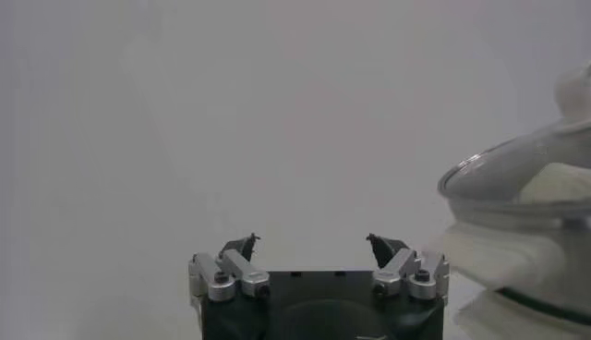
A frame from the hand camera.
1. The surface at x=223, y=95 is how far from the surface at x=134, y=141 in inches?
6.5
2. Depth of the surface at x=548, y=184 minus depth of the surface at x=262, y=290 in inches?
5.1
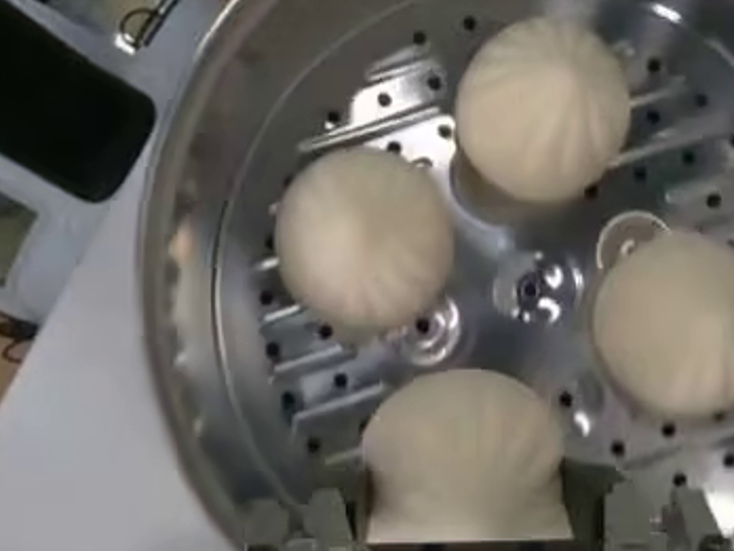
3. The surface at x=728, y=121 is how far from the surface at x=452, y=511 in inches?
8.8
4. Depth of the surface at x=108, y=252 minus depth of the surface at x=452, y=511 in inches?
10.5
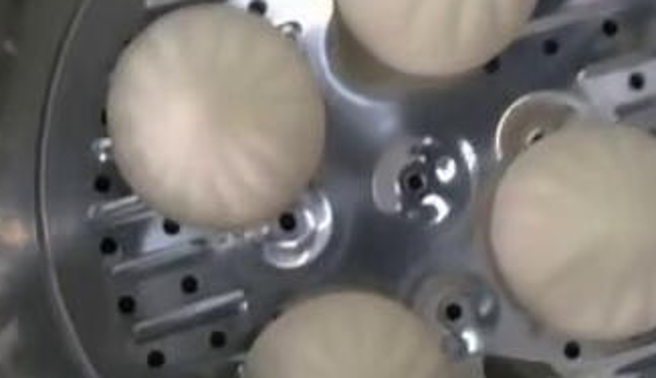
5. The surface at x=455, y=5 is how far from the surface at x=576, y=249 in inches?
3.5
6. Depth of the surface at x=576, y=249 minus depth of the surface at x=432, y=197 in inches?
-1.4
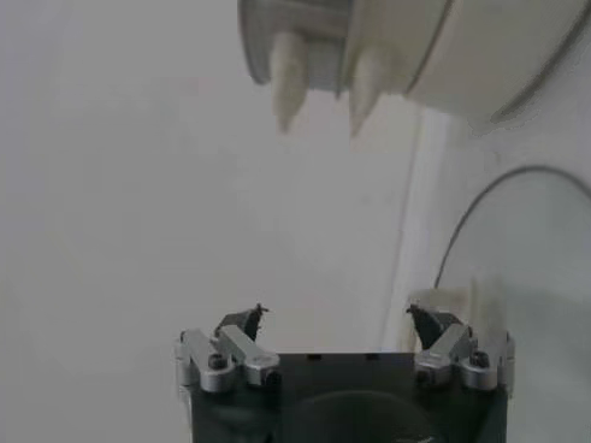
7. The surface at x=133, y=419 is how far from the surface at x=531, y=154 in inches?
25.7
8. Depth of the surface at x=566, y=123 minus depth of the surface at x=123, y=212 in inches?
-15.2
